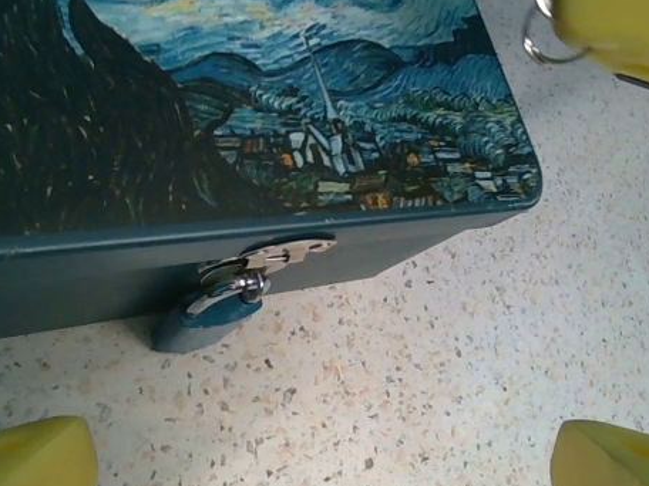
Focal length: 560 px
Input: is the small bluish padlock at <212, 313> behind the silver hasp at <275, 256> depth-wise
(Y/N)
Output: Y
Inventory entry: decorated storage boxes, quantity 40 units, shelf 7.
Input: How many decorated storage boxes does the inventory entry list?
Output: The entry lists 40 units.
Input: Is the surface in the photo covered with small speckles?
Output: Yes, the pale surface is speckled.
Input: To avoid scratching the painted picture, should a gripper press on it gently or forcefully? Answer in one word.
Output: Gently
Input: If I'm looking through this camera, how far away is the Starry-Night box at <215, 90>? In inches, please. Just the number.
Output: 4.3
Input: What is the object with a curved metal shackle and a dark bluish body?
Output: It is a padlock.
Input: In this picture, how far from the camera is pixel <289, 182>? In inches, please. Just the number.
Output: 4.3
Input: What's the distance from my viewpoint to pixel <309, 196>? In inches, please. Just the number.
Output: 4.4
